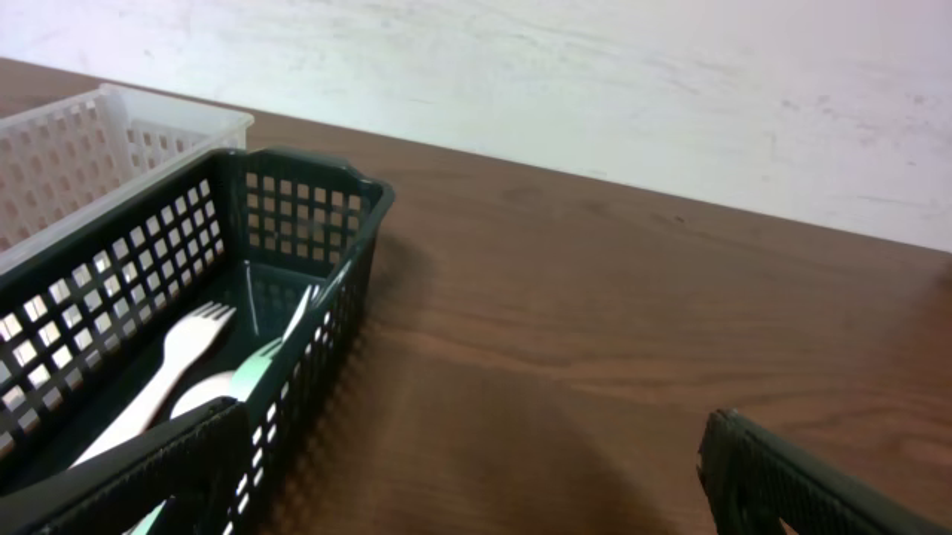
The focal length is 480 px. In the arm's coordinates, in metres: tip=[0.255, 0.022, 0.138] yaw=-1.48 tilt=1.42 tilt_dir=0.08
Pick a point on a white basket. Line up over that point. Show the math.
White basket: at (91, 147)
Going straight down, the gripper lands: below the image
Offset right in the image ~ -0.268 m
Offset up in the image ~ 0.267 m
Image right, in the arm's axes = (cos(yaw), sin(yaw)) = (cos(-1.48), sin(-1.48)) = (0.091, -0.996)
Image up, in the arm's axes = (-sin(yaw), cos(yaw)) = (0.996, 0.091)
Move = offset right * image right + offset up * image up = -0.268 * (0.091, -0.996) + 0.267 * (0.996, 0.091) = (0.242, 0.291) m
Goal = tip + move = (0.255, 0.022) + (0.242, 0.291) = (0.497, 0.313) m
Length of the move = sqrt(0.242**2 + 0.291**2) = 0.378 m
Lined up before the move (within 0.02 m)? 0.378 >= 0.02, so no
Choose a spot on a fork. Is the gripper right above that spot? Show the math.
Fork: at (189, 336)
Going straight down, the gripper lands: below the image
Offset right in the image ~ -0.153 m
Offset up in the image ~ 0.149 m
Image right, in the arm's axes = (cos(yaw), sin(yaw)) = (cos(-1.48), sin(-1.48)) = (0.091, -0.996)
Image up, in the arm's axes = (-sin(yaw), cos(yaw)) = (0.996, 0.091)
Move = offset right * image right + offset up * image up = -0.153 * (0.091, -0.996) + 0.149 * (0.996, 0.091) = (0.134, 0.166) m
Goal = tip + move = (0.255, 0.022) + (0.134, 0.166) = (0.389, 0.188) m
Length of the move = sqrt(0.134**2 + 0.166**2) = 0.213 m
Lined up (within 0.02 m)? 0.213 >= 0.02, so no
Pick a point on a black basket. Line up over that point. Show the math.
Black basket: at (253, 228)
Going straight down, the gripper lands: below the image
Offset right in the image ~ -0.145 m
Offset up in the image ~ 0.235 m
Image right, in the arm's axes = (cos(yaw), sin(yaw)) = (cos(-1.48), sin(-1.48)) = (0.091, -0.996)
Image up, in the arm's axes = (-sin(yaw), cos(yaw)) = (0.996, 0.091)
Move = offset right * image right + offset up * image up = -0.145 * (0.091, -0.996) + 0.235 * (0.996, 0.091) = (0.221, 0.166) m
Goal = tip + move = (0.255, 0.022) + (0.221, 0.166) = (0.476, 0.188) m
Length of the move = sqrt(0.221**2 + 0.166**2) = 0.276 m
Lined up before the move (within 0.02 m)? 0.276 >= 0.02, so no
